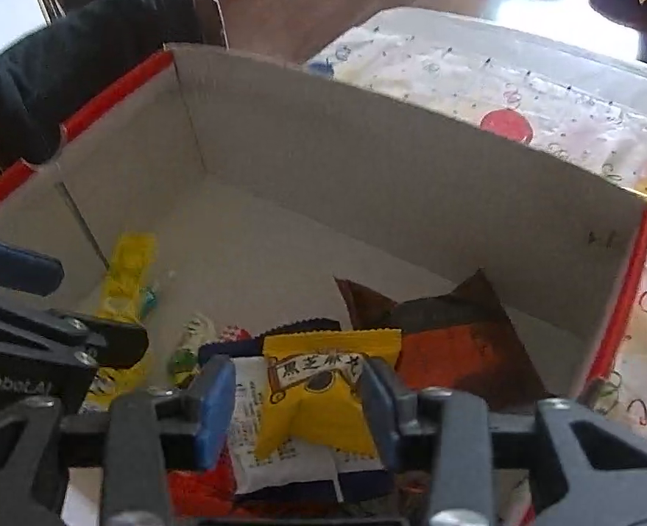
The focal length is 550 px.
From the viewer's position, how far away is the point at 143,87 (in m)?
0.293

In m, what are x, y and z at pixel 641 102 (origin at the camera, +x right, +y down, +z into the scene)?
(0.270, -0.132, 0.395)

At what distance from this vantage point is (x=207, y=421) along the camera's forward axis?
0.102 metres

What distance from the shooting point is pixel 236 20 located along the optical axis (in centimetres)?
206.5

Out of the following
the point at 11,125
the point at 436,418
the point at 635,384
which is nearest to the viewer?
the point at 436,418

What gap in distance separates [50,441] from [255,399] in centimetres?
14.2

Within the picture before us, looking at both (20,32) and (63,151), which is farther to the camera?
(20,32)

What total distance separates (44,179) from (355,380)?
0.190 metres

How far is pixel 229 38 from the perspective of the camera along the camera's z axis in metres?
1.969

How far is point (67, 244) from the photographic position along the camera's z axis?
293 mm

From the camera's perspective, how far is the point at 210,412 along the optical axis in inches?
4.17

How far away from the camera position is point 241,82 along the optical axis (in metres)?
0.294

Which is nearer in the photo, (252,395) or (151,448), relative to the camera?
(151,448)

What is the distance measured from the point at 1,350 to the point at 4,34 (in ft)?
6.082

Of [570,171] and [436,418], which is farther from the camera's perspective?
[570,171]

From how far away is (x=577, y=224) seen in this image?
223mm

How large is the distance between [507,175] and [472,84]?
0.222m

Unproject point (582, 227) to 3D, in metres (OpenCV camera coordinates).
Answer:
(0.114, -0.015, 0.223)

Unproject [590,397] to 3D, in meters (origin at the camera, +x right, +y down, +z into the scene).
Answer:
(0.084, 0.043, 0.155)

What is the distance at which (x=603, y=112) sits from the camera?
1.279 ft

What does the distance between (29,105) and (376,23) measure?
0.356 metres

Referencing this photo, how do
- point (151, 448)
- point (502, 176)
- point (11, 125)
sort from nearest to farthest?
point (151, 448), point (502, 176), point (11, 125)

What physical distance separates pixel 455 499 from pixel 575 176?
18.1 centimetres
